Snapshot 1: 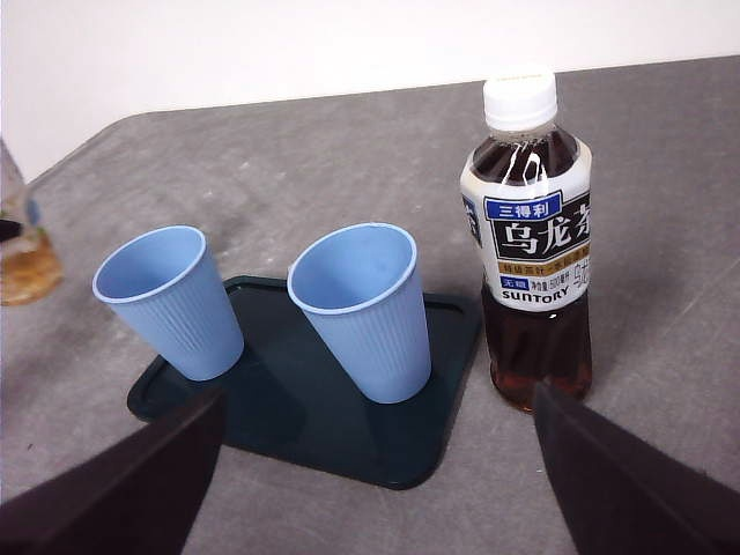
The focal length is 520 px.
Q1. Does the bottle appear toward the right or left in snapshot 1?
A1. Right.

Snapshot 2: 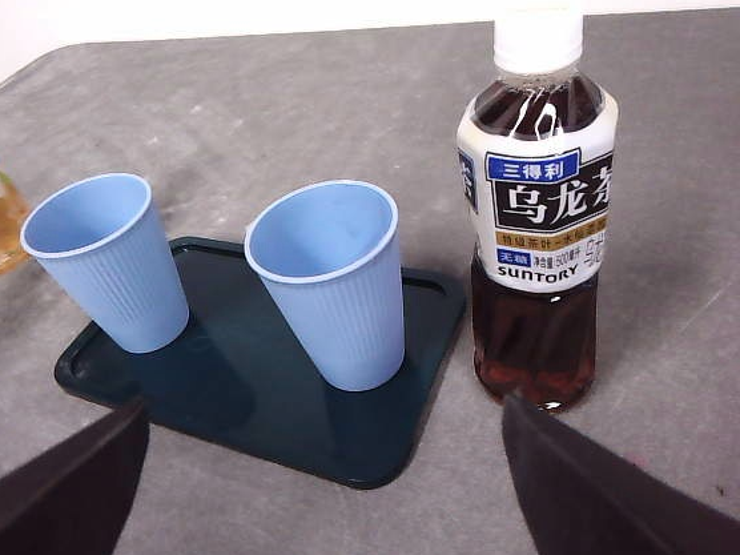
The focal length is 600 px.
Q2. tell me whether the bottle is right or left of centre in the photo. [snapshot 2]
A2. Right.

